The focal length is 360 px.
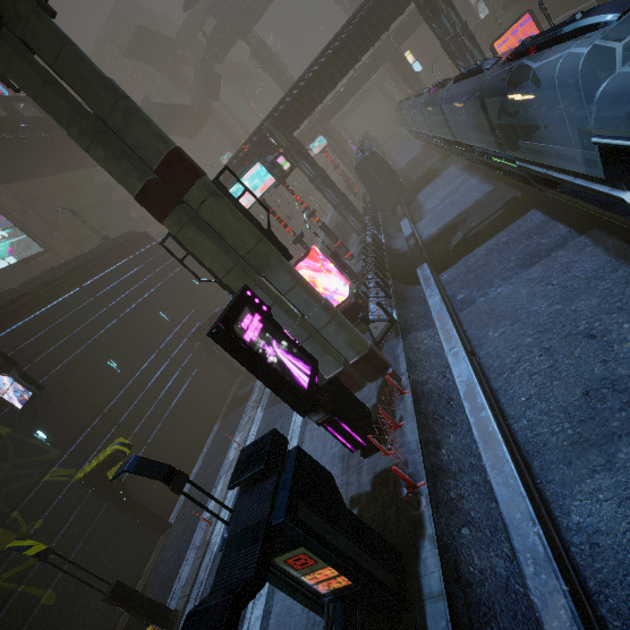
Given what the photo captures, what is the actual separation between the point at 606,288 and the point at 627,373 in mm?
3242

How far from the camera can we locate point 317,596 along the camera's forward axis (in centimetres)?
726

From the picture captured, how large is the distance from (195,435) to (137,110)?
59.7 ft

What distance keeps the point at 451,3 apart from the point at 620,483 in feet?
98.1

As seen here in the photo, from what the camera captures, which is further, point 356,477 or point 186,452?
point 186,452

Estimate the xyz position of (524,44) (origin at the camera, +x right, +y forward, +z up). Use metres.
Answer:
(6.04, 10.60, 7.80)

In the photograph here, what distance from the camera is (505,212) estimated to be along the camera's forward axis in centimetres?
1830

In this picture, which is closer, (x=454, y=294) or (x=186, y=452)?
(x=454, y=294)

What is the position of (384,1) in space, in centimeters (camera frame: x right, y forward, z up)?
(470, 2468, 2109)

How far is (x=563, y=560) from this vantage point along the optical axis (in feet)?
21.5

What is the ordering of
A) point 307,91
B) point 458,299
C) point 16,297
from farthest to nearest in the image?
1. point 307,91
2. point 16,297
3. point 458,299

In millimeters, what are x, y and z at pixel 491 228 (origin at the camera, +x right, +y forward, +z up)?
(8796, 18219, 4315)

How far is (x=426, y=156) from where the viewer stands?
1666 inches

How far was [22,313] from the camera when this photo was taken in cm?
1948

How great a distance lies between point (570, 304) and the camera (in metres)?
11.0

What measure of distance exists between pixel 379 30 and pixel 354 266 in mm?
16413

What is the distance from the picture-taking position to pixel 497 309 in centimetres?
1329

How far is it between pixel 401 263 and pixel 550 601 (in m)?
18.4

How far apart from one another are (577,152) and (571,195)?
8.11 ft

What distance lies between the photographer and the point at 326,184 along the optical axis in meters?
30.8

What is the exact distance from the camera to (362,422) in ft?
35.2

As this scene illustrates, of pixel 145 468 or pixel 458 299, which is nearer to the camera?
pixel 145 468

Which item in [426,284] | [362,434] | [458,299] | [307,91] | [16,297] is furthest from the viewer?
[307,91]
